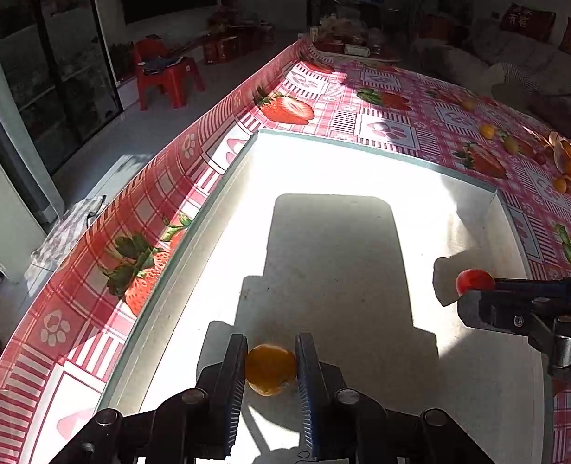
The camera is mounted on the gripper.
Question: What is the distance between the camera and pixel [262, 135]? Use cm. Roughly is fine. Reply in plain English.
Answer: The z-distance from the camera to pixel [262, 135] is 22 cm.

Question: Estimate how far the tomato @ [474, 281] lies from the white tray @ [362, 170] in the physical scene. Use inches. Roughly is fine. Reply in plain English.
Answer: The real-world distance between the white tray @ [362, 170] and the tomato @ [474, 281] is approximately 5 in.

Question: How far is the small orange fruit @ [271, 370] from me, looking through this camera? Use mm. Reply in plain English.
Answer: The small orange fruit @ [271, 370] is at a depth of 105 mm.

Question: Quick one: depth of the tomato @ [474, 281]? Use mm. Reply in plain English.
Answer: From the viewpoint of this photo, the tomato @ [474, 281] is 121 mm away.

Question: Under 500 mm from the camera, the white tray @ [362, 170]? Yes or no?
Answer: Yes

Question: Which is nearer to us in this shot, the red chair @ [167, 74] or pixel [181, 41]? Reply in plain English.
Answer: Of the red chair @ [167, 74] and pixel [181, 41], the one in front from the camera's view is the red chair @ [167, 74].

